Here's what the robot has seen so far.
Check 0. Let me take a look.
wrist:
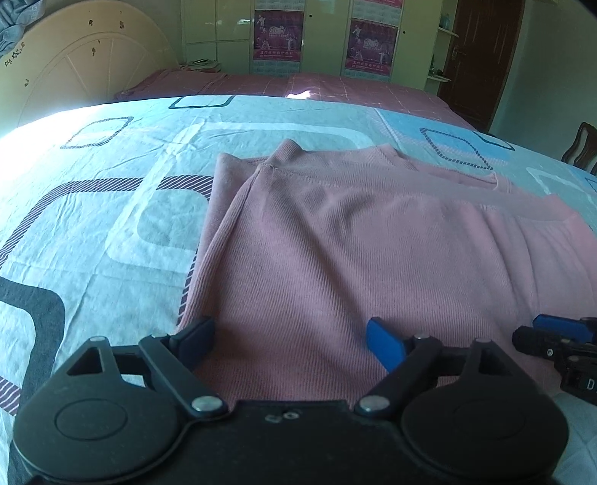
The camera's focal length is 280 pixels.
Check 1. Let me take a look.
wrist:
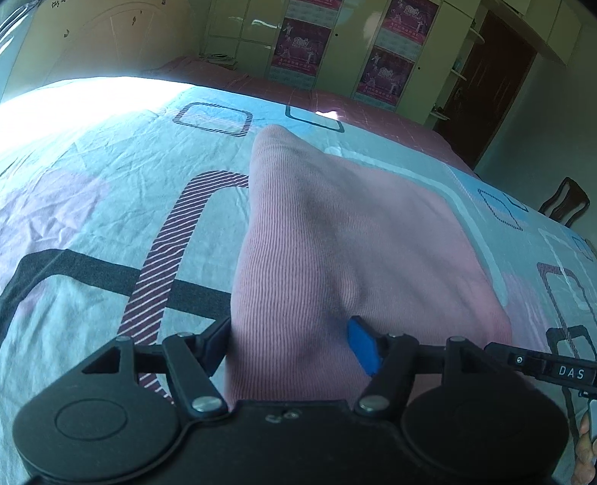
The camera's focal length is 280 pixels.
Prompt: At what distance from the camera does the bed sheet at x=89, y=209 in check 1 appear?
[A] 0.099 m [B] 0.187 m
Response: [B] 0.187 m

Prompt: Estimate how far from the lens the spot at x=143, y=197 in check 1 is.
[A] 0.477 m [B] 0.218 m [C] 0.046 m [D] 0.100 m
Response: [B] 0.218 m

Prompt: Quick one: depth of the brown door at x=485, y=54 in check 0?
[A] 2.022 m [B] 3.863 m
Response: [A] 2.022 m

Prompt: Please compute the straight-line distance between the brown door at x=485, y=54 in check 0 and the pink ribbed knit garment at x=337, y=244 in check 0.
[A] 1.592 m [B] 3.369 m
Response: [B] 3.369 m

